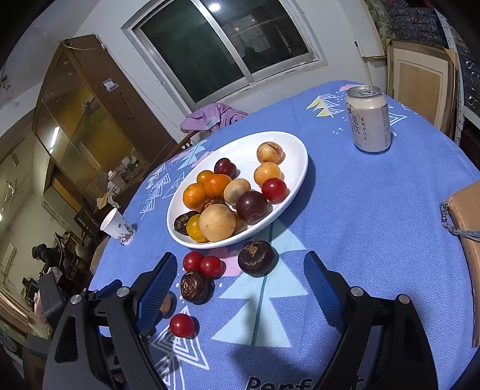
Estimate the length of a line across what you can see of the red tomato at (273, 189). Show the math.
Real span ≈ 3.1 cm
Edges: (266, 198), (283, 180)
Apparent span = √((283 − 266)² + (198 − 180)²) = 25 px
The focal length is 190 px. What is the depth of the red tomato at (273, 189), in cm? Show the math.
Distance = focal length × real span ÷ apparent span = 190 × 3.1 ÷ 25 = 23.6 cm
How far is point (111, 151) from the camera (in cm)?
126.6
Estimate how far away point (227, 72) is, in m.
1.166
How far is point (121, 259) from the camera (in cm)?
37.4
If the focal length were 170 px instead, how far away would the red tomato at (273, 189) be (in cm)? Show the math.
Distance = focal length × real span ÷ apparent span = 170 × 3.1 ÷ 25 = 21.1 cm
